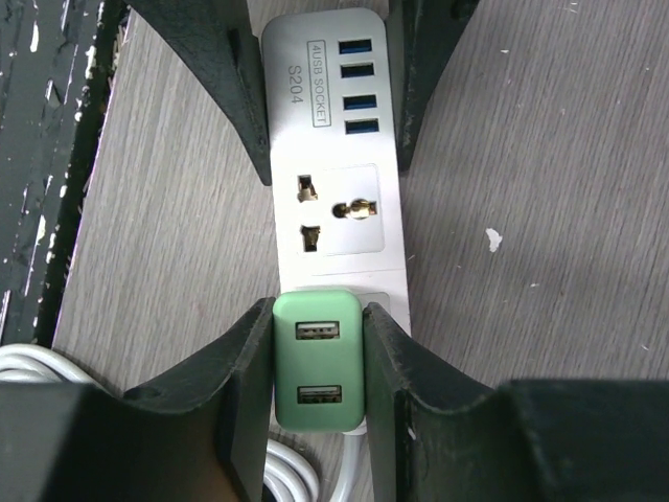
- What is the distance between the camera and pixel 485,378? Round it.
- 21cm.
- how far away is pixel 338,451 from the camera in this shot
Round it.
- 21cm.
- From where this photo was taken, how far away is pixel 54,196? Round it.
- 22cm.
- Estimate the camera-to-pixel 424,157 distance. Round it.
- 20cm.
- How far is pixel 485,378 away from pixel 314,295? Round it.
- 12cm.
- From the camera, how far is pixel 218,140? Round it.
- 21cm.
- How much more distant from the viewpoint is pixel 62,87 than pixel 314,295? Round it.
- 9cm.
